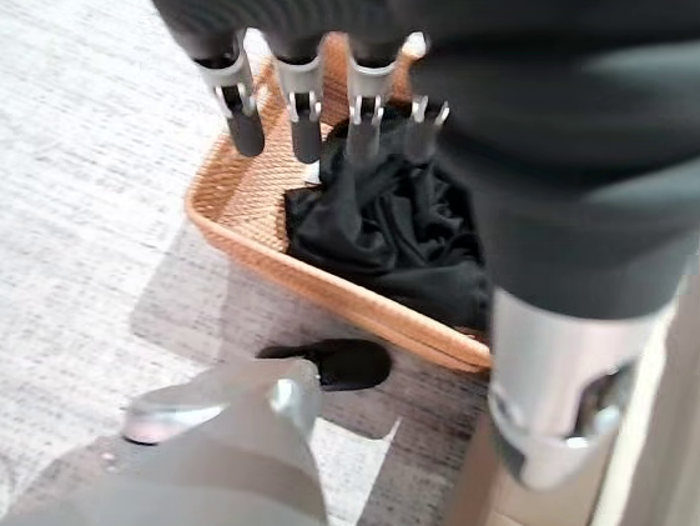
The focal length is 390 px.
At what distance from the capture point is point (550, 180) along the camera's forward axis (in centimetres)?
6.5

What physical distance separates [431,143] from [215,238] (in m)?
0.322

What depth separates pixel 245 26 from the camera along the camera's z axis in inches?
3.19

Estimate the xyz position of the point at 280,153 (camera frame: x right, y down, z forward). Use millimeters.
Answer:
(-101, -158, 567)

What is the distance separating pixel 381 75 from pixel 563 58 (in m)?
0.094

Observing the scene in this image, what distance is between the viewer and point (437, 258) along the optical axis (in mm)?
485

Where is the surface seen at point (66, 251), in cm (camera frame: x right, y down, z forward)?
(-45.1, -1.7, 62.1)

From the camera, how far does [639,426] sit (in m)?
0.372

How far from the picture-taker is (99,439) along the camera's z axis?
548 mm

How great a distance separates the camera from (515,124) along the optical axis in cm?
6.3

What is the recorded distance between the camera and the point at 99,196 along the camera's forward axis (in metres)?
0.653

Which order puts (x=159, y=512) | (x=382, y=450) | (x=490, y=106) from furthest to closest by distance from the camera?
(x=382, y=450), (x=159, y=512), (x=490, y=106)

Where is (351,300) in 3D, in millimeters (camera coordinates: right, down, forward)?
(1, 38, 391)

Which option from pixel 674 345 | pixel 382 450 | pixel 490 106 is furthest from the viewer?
pixel 382 450

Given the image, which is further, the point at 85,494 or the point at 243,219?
the point at 243,219

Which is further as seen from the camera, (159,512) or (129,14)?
(129,14)

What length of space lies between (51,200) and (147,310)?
9.82 inches

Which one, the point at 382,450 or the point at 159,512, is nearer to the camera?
the point at 159,512

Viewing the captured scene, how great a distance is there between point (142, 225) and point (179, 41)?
63.0cm

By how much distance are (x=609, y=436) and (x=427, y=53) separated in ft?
1.456

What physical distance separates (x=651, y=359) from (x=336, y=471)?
0.432 m

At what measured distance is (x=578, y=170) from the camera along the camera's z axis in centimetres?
6.2

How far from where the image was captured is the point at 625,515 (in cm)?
33.9
